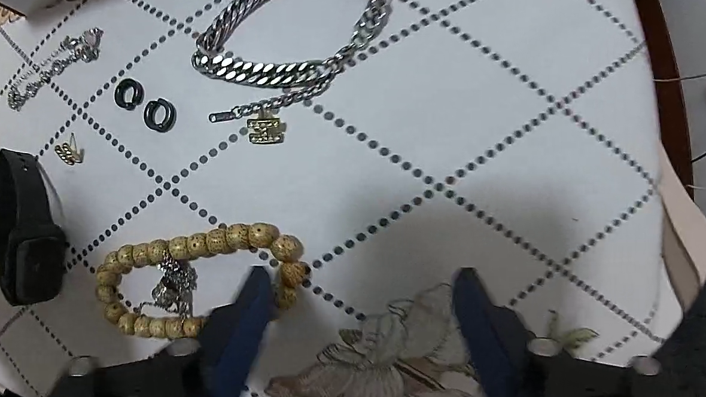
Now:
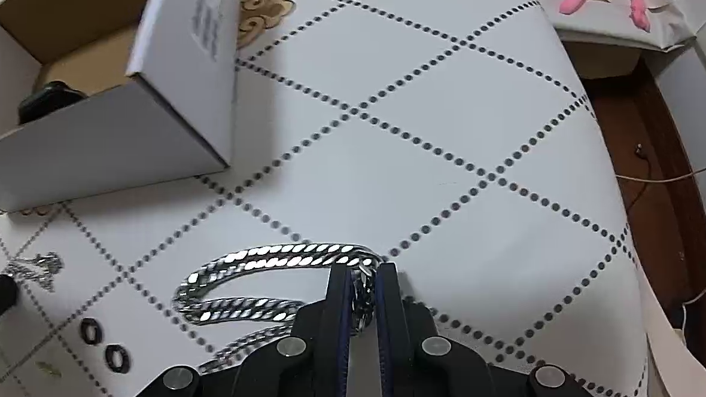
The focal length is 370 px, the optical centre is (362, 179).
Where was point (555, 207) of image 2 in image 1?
[589, 3]
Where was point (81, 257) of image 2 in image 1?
[125, 24]
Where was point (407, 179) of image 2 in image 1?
out of view
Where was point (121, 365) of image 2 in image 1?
[163, 122]
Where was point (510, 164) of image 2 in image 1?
out of view
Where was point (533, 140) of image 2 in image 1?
out of view
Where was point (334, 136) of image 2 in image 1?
out of view
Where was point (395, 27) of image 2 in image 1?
out of view
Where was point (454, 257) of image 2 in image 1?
[512, 17]
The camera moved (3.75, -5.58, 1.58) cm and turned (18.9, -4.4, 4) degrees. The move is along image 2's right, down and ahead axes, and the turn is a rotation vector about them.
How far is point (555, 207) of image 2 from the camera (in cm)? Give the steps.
In image 1: (589, 3)
Lens distortion: too large to triangulate
Estimated depth ≈ 13.5 cm
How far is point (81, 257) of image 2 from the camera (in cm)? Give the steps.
In image 1: (125, 24)
Lens distortion: too large to triangulate
Estimated depth ≈ 14.4 cm
